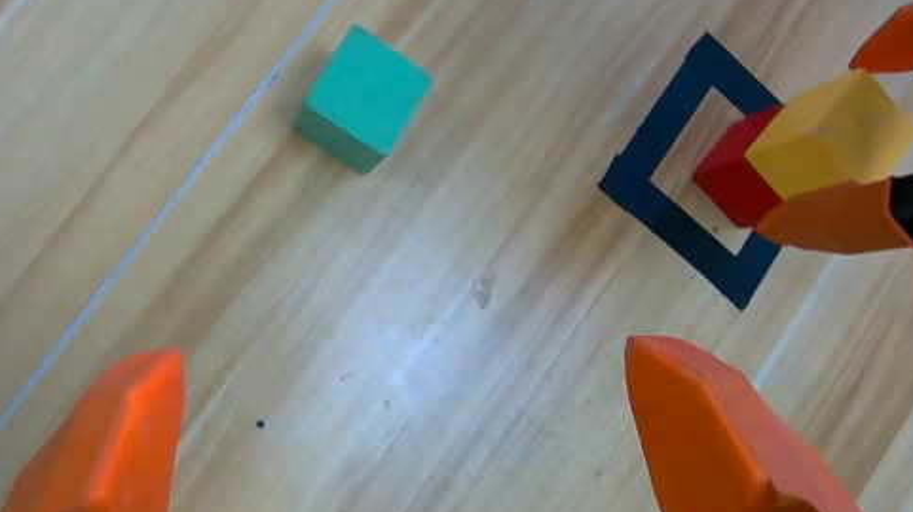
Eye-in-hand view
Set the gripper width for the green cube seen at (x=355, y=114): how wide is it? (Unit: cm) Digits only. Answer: 3.9
